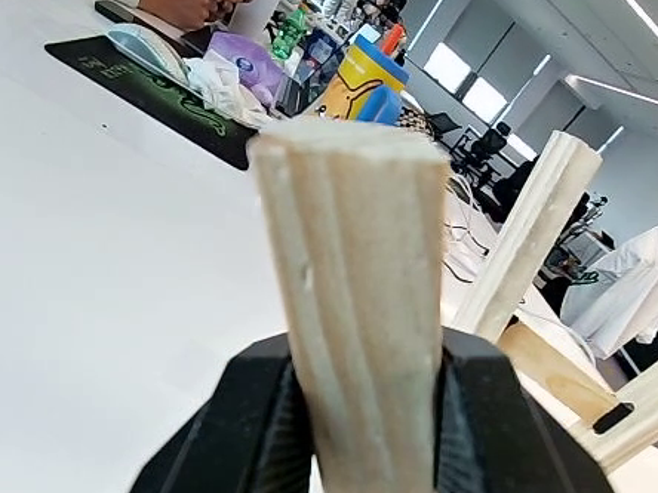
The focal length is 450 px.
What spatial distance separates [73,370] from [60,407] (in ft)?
0.081

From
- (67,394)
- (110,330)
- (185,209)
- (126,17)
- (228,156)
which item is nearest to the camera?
(67,394)

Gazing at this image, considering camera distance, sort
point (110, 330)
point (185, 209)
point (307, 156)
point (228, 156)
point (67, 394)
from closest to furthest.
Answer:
point (307, 156) → point (67, 394) → point (110, 330) → point (185, 209) → point (228, 156)

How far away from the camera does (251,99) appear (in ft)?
2.581

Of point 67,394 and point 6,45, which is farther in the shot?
point 6,45

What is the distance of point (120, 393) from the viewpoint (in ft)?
0.808

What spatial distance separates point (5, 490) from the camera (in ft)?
0.593

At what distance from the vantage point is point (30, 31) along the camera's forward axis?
1.872 ft

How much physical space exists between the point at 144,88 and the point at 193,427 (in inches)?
25.88

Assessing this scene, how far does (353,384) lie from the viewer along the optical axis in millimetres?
71

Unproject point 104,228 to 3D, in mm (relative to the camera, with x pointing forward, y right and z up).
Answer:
(356, -167, 11)

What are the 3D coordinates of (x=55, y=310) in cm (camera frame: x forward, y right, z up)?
(26.9, -15.6, -3.8)

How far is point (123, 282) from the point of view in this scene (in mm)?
321

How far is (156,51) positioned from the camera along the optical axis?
0.692m

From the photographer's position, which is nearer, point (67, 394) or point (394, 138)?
point (394, 138)

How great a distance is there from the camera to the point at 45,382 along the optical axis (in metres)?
0.229

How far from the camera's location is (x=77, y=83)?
1.757 ft

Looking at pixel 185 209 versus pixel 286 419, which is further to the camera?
pixel 185 209

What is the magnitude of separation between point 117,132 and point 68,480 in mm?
384

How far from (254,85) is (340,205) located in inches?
31.28

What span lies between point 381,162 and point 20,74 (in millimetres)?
529

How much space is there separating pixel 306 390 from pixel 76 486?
18.3 centimetres

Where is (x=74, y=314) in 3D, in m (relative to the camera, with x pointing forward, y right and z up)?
(0.275, -0.149, -0.041)
